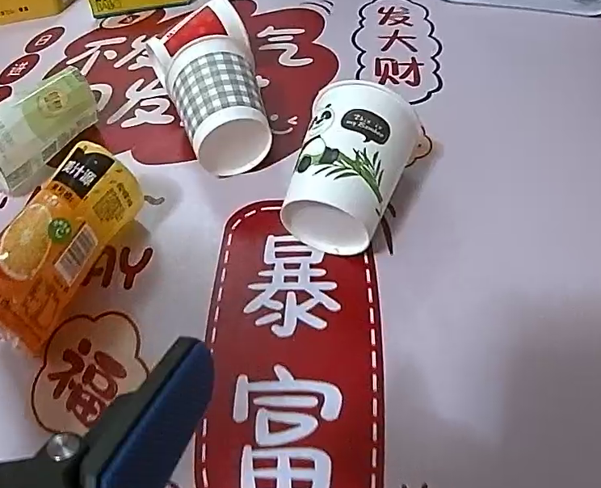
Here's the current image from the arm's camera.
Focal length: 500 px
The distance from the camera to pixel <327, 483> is 215 mm.
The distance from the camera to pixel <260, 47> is 466 mm.
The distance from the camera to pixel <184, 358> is 110 mm.
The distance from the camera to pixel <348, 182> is 260 mm.
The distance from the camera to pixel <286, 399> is 244 mm.
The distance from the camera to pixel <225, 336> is 270 mm.
